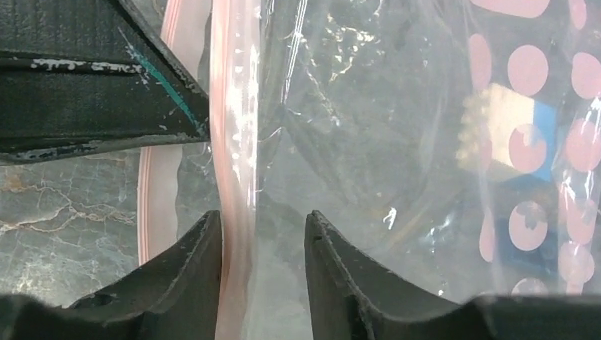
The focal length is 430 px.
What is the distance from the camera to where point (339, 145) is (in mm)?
322

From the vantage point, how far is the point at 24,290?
238 mm

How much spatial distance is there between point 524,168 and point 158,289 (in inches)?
13.84

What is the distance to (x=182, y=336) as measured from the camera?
7.7 centimetres

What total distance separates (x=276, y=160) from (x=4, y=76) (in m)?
0.214

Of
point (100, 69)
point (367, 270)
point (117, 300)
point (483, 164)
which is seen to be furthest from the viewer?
point (483, 164)

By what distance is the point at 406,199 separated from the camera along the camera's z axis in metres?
0.327

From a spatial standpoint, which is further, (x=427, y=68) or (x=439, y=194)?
(x=427, y=68)

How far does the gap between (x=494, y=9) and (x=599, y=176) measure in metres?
0.171

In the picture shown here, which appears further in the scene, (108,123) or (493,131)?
(493,131)

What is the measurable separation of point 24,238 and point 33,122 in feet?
0.581

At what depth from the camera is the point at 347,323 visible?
0.232ft

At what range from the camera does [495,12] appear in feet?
1.300

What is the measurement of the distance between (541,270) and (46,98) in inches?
14.08

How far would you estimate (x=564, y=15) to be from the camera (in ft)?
1.404

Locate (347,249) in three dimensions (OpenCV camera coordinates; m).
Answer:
(0.011, 0.019, 0.106)

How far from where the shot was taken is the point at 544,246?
1.151 ft

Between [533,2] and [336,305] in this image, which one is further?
[533,2]

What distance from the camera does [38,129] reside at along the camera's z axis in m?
0.107

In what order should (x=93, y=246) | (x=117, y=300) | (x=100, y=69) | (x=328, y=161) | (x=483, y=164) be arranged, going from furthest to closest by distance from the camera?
(x=483, y=164)
(x=328, y=161)
(x=93, y=246)
(x=100, y=69)
(x=117, y=300)

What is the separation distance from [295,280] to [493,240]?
0.525ft

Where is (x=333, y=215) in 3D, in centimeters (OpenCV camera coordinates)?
(2.3, 3.2, 30.6)

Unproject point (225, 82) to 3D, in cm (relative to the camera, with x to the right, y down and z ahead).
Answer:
(-2.3, -2.7, 13.1)
